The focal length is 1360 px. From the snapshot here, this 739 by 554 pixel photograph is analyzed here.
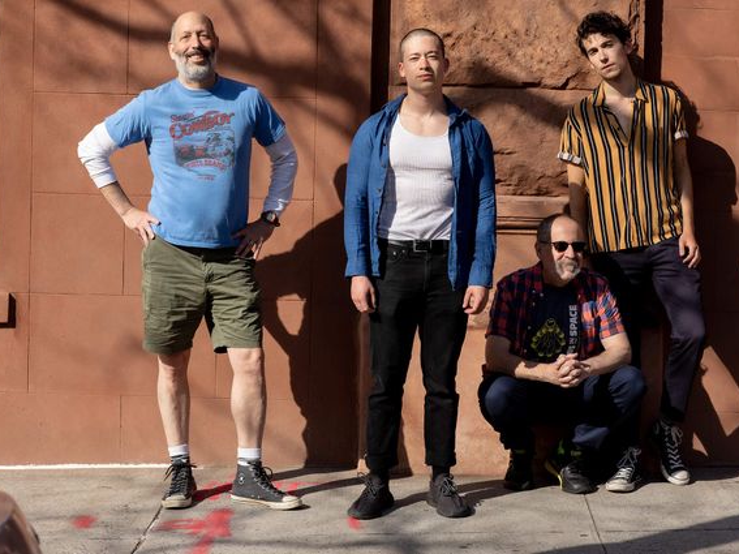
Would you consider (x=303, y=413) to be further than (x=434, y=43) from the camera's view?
Yes

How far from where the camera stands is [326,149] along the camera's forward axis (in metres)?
6.66

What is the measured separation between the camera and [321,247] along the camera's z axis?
669cm

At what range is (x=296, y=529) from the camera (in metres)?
5.65

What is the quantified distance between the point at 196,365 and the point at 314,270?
75cm

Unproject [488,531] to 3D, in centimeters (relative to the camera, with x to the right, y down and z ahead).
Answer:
(49, 105, 562)

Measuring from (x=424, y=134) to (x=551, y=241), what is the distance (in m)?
0.75

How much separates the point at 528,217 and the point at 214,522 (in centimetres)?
206

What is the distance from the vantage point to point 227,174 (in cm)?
594

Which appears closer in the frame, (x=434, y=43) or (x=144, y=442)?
(x=434, y=43)

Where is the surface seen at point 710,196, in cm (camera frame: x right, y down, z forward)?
(169, -40, 671)

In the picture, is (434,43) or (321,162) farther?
(321,162)

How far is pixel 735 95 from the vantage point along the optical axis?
670cm

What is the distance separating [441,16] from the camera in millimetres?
6494

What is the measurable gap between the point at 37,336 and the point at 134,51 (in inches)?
58.4

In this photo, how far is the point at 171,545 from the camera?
5.47 m

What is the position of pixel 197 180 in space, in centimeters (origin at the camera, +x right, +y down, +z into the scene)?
(-75, -42, 593)

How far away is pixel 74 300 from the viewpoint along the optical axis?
264 inches

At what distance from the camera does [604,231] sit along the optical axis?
6345 millimetres

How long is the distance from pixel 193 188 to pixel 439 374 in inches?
52.9

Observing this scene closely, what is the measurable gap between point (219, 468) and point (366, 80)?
2053 millimetres
